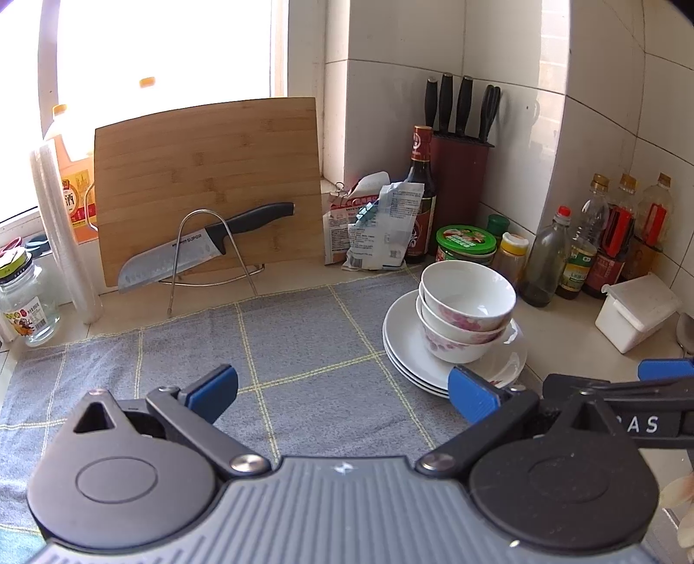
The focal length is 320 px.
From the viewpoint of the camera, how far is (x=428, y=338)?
0.340 m

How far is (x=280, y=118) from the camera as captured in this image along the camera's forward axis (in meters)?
0.417

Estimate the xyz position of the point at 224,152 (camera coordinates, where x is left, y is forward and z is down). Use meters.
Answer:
(0.169, 0.407, -0.196)

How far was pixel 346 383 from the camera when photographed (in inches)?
13.93

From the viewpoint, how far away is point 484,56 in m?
0.444

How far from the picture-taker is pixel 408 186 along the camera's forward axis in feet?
1.579

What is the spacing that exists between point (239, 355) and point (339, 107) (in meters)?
0.436

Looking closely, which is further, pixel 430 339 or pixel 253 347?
pixel 253 347

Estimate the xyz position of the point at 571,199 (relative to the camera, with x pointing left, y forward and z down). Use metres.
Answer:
(-0.389, 0.437, -0.157)

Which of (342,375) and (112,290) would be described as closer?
(342,375)

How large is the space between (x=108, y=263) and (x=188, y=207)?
154 millimetres

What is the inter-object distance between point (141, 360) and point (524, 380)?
493 millimetres

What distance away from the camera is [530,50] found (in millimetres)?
349

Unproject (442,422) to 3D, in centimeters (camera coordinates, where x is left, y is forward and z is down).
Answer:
(-10.4, 31.0, 13.9)

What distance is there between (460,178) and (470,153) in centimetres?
4.8

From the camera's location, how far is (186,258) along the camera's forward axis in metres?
0.419

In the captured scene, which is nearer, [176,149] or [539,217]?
[176,149]

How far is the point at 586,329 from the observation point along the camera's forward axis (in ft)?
1.412

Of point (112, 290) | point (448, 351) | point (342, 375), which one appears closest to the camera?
point (448, 351)

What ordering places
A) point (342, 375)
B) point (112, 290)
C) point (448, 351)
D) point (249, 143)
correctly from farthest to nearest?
point (112, 290) → point (249, 143) → point (342, 375) → point (448, 351)

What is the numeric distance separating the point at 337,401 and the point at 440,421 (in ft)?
0.368

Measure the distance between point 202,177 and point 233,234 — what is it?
0.096 metres

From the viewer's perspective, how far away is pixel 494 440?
6.6 cm
